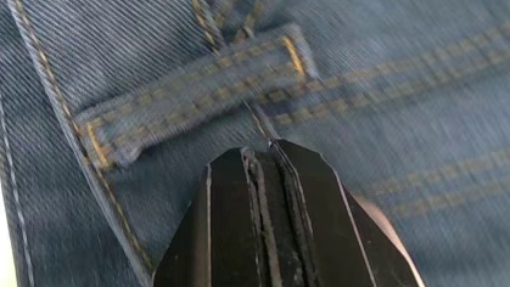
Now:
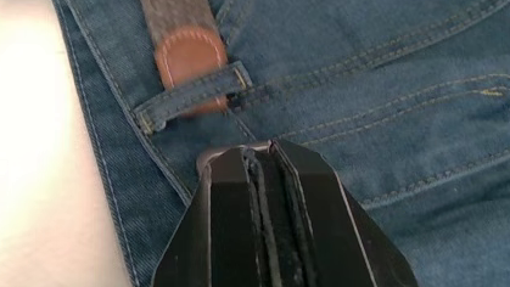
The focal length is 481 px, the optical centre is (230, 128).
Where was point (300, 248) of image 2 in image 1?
on the gripper
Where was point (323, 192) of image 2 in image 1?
on the gripper
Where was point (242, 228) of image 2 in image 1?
on the gripper
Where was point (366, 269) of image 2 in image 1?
on the gripper
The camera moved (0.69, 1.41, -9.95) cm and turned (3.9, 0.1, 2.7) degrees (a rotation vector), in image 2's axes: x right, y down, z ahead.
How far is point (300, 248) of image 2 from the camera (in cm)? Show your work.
In image 1: it moves with the camera, so can't triangulate
Estimated depth ≈ 6.5 cm
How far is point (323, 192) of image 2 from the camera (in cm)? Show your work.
In image 1: it moves with the camera, so can't triangulate
Estimated depth ≈ 7.0 cm
